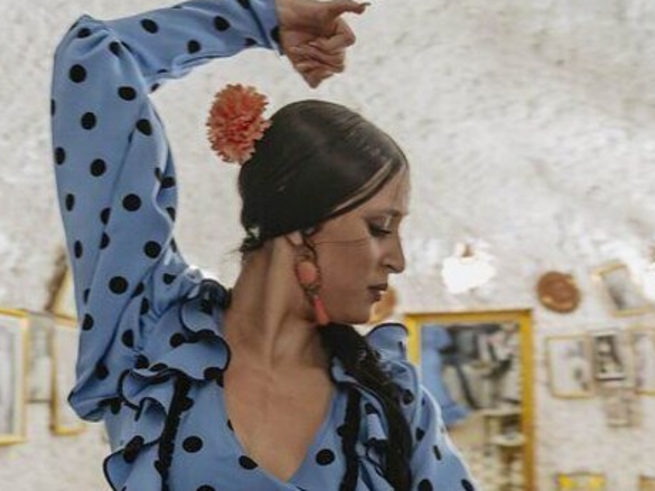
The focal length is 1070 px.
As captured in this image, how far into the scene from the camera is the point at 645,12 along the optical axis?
2.68 meters

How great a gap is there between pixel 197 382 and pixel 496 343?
461cm

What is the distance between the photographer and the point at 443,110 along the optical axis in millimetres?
3776

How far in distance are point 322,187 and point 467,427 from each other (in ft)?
14.9

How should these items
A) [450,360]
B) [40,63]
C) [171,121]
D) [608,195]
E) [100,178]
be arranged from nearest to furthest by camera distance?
[100,178]
[40,63]
[171,121]
[608,195]
[450,360]

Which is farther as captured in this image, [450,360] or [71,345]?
[450,360]

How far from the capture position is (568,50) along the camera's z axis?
3.12 m

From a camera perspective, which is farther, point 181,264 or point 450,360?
point 450,360

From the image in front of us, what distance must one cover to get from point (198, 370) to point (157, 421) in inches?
1.7

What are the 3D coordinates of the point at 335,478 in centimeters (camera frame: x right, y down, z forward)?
(1, 16, 71)

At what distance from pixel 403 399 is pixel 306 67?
26cm

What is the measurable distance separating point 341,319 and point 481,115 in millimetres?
3218

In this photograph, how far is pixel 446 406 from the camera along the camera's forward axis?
509 centimetres

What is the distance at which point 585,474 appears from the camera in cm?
492

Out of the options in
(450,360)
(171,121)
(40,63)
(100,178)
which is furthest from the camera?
(450,360)

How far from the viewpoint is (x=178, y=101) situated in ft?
9.22

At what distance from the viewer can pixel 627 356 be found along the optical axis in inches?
187

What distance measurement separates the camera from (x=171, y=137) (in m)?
2.94

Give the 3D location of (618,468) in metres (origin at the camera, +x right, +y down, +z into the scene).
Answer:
(1.33, 1.03, 4.79)

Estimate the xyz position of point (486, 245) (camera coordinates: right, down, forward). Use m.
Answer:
(0.75, 0.00, 5.05)

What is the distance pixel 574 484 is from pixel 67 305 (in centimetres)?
285

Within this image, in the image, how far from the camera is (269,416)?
73cm

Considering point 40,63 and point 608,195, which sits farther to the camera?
point 608,195
